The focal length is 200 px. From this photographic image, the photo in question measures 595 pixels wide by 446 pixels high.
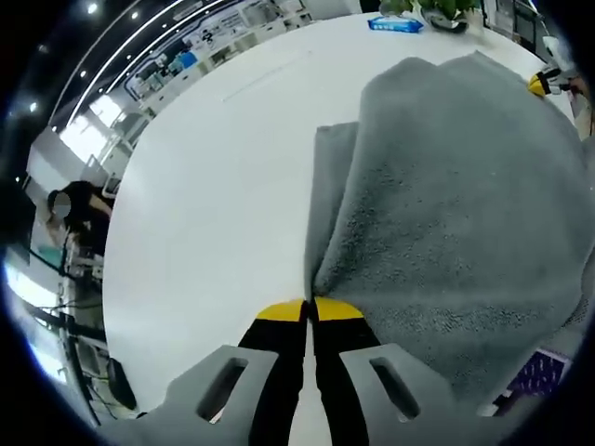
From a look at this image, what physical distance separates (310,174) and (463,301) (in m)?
0.159

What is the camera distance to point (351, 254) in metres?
0.126

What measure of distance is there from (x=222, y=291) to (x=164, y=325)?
0.105 metres

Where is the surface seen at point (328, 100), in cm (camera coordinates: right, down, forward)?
(3.1, -15.0, 22.3)

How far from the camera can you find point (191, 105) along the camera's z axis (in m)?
0.454

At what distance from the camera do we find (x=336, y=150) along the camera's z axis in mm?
176

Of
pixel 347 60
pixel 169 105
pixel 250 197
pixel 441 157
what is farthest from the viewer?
pixel 169 105

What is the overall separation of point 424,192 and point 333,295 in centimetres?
9.7

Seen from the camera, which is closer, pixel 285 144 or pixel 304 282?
pixel 304 282

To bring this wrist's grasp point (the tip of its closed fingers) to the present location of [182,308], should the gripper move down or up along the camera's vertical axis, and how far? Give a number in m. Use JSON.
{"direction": "down", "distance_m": 0.042}

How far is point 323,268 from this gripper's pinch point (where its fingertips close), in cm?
2.2

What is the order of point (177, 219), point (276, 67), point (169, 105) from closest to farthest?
point (177, 219)
point (276, 67)
point (169, 105)

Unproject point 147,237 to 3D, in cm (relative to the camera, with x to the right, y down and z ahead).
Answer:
(-24.2, 3.2, 23.1)

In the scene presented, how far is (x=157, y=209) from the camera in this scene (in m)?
0.250

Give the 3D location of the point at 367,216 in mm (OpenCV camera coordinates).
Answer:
(43, 0, 131)

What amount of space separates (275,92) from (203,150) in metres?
0.154

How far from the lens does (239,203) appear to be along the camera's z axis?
0.188 metres

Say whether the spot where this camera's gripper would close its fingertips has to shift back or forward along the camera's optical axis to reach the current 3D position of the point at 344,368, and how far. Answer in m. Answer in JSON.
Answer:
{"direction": "back", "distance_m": 0.073}

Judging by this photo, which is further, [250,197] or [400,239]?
[250,197]

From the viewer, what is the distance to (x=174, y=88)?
5.267 feet

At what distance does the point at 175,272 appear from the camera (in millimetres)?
180

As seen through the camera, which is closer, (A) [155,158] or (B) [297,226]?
(B) [297,226]

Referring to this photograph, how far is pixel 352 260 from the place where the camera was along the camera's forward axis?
0.124 m

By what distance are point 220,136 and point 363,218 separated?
25.5cm

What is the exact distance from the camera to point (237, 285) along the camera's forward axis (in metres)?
0.149

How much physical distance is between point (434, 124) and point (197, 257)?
261 millimetres

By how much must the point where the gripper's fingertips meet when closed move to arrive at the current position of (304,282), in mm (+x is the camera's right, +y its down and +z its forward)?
(2, -5, 8)
